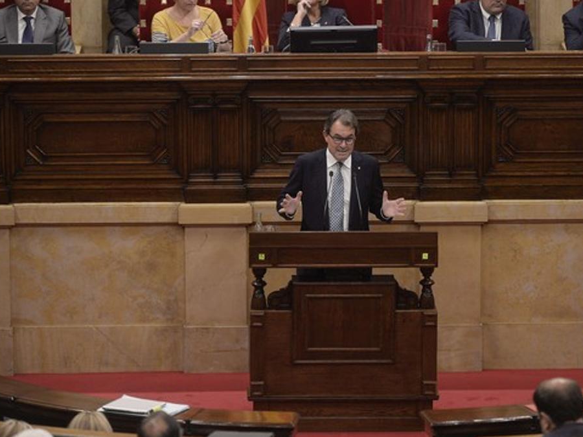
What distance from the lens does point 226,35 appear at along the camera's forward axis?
21.8 meters

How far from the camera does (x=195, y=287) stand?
18774 millimetres

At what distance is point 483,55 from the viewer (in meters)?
18.7

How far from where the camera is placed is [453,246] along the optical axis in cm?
1874

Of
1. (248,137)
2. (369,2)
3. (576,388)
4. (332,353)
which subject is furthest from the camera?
(369,2)

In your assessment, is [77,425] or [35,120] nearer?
[77,425]

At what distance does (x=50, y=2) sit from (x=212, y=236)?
539cm

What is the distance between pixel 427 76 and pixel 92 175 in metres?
2.21

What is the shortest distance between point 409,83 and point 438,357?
1741 millimetres

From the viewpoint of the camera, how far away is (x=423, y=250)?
15805mm

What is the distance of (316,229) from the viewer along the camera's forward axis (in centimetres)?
1656

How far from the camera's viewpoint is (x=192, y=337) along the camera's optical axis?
18837 millimetres

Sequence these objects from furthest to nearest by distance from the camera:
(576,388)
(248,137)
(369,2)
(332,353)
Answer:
(369,2)
(248,137)
(332,353)
(576,388)

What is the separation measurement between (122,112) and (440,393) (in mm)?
2769

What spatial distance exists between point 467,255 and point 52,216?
2618 mm

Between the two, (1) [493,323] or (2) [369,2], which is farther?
(2) [369,2]

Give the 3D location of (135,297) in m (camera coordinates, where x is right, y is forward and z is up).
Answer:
(-0.99, 18.87, -0.50)

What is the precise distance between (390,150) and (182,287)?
1.58 metres

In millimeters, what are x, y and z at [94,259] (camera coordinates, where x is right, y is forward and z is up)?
(-1239, 18813, -257)

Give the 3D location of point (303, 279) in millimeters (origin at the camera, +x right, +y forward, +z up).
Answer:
(65, 16125, -329)

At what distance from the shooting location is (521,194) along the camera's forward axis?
62.3ft

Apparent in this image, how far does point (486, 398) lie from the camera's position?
1766 centimetres
